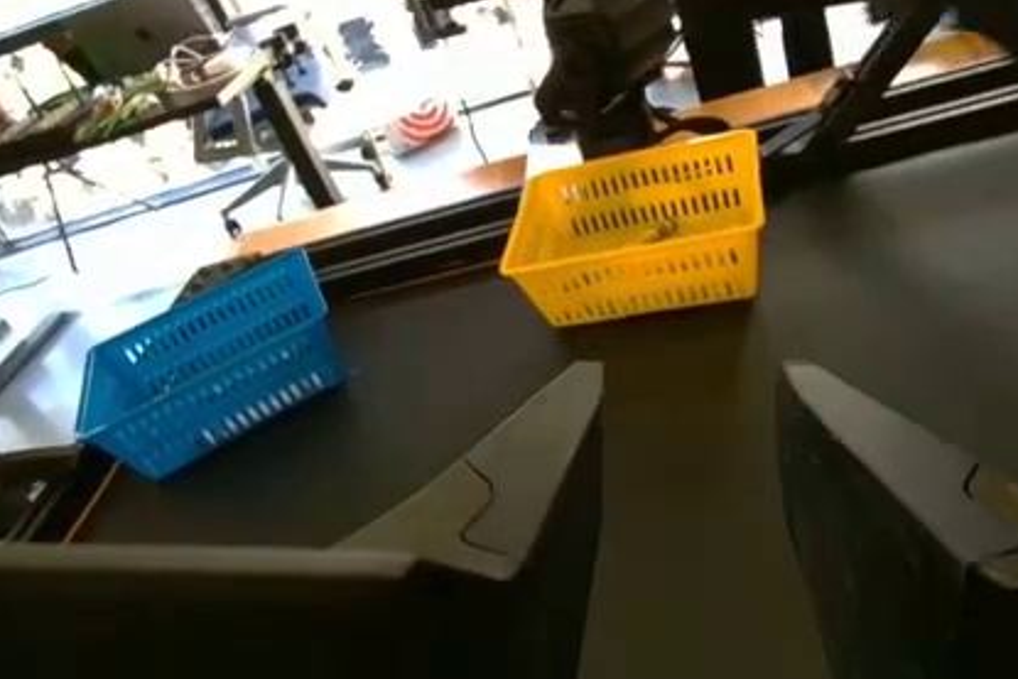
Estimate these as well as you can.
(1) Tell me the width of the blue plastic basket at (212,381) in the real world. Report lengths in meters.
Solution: 0.153 meters
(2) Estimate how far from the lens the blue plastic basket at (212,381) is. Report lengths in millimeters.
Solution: 469 millimeters
